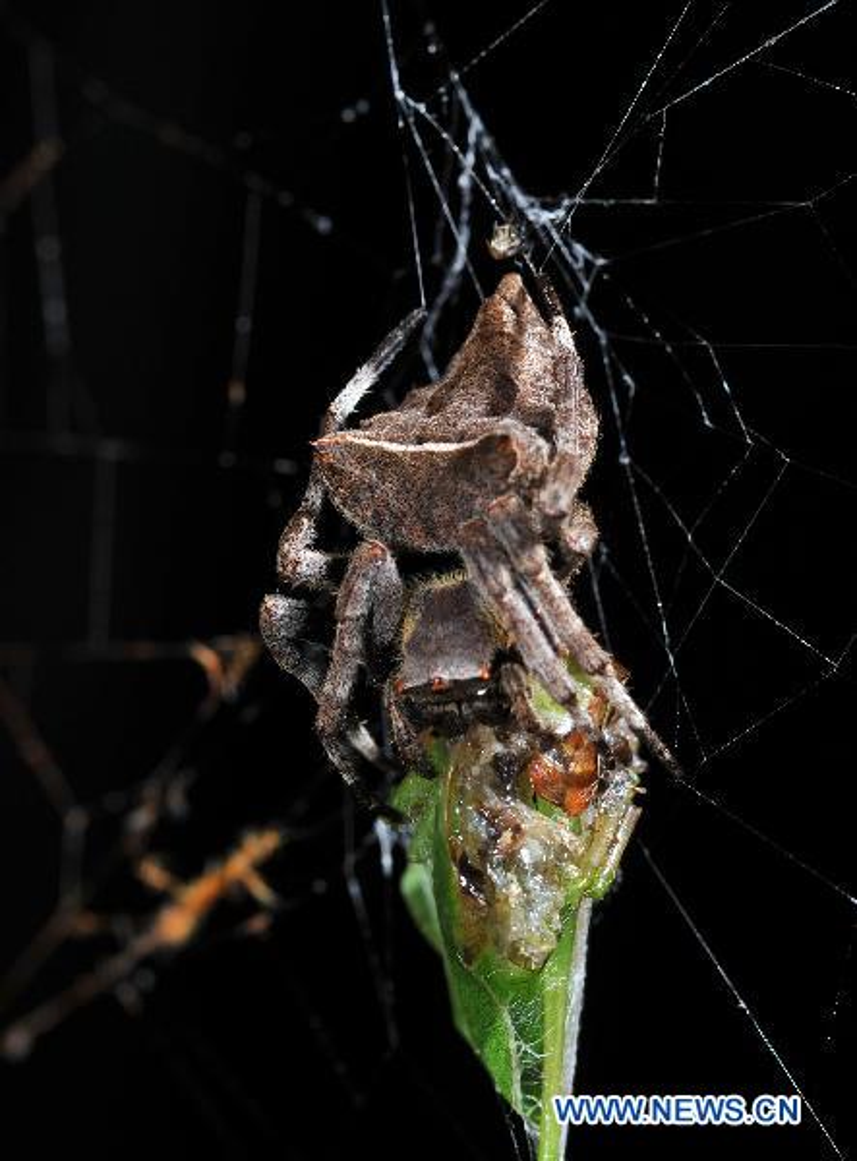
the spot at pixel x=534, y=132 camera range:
12.6 centimeters
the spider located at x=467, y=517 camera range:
8.9 centimeters
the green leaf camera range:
8.7 centimeters
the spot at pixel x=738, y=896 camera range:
12.4 centimeters
